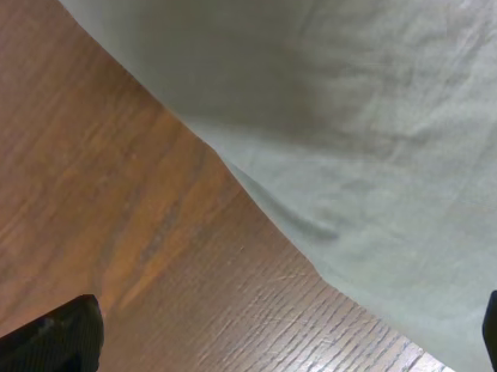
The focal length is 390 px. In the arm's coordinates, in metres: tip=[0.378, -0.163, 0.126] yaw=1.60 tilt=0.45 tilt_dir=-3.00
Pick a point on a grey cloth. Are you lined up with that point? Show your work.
Grey cloth: pixel (430, 108)
Spot straight below the gripper: (302, 255)
Offset right in the picture ≈ 0.061 m
Offset up in the picture ≈ 0.073 m
Picture right, in the arm's axes = (cos(yaw), sin(yaw)) = (cos(1.60), sin(1.60)) = (-0.029, 1.000)
Picture up, in the arm's axes = (-sin(yaw), cos(yaw)) = (-1.000, -0.029)
Move = offset right · picture right + offset up · picture up = 0.061 · (-0.029, 1.000) + 0.073 · (-1.000, -0.029) = (-0.075, 0.059) m
Target = tip + move = (0.378, -0.163) + (-0.075, 0.059) = (0.303, -0.104) m
Length of the move = √((-0.075)² + 0.059²) = 0.095 m
Lined up (within 0.02 m)? 0.095 ≥ 0.02, so no
